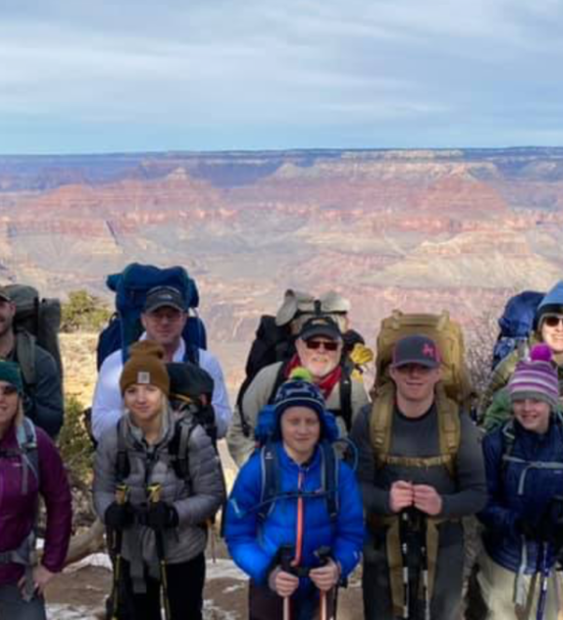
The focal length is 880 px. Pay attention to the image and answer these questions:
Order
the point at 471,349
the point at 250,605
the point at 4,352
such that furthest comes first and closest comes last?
the point at 471,349 → the point at 4,352 → the point at 250,605

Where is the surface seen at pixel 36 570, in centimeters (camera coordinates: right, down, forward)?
(-116, 124, 406)

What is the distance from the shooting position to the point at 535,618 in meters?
4.44

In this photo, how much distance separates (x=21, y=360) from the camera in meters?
4.61

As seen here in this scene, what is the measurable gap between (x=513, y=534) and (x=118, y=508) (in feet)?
6.27

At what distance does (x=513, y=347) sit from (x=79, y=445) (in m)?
7.51

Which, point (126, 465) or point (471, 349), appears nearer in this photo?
point (126, 465)

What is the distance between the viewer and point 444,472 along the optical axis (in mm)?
4092

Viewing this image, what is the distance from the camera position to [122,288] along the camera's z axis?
4965 mm

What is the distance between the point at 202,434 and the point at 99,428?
2.21ft

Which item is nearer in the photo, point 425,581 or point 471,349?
point 425,581

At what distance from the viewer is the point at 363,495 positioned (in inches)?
160

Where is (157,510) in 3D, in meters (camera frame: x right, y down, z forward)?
(-0.55, 0.90, 3.88)

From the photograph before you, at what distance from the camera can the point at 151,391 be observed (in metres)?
3.96

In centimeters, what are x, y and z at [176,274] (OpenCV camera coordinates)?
(-60, -21, 500)

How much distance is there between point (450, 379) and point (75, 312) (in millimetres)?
22536

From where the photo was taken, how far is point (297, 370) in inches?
162

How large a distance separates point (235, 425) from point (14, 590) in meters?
1.39

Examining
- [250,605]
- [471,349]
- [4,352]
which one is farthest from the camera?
[471,349]

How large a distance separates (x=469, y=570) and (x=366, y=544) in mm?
4061

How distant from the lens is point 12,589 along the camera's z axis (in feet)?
13.3

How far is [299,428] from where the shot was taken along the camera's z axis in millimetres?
3747

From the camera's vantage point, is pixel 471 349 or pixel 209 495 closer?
pixel 209 495
